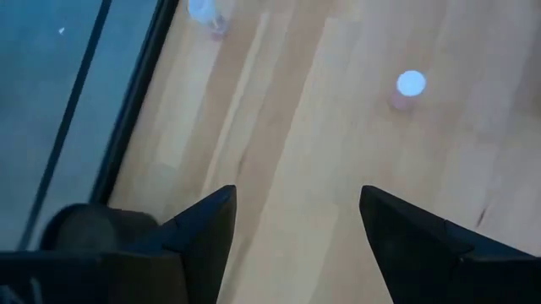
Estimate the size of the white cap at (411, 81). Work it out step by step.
Real span ≈ 2.7 cm
Edges: (411, 70), (411, 95)
Span in the image = 95 − 70 = 25 px
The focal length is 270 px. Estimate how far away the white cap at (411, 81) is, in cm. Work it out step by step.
Depth = focal length × real span ÷ span in the image = 270 × 2.7 ÷ 25 = 29.2 cm
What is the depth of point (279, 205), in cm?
35.8
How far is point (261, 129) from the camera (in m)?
0.377
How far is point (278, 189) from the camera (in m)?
0.361
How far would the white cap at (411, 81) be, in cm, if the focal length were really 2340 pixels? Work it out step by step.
Depth = focal length × real span ÷ span in the image = 2340 × 2.7 ÷ 25 = 252.7 cm
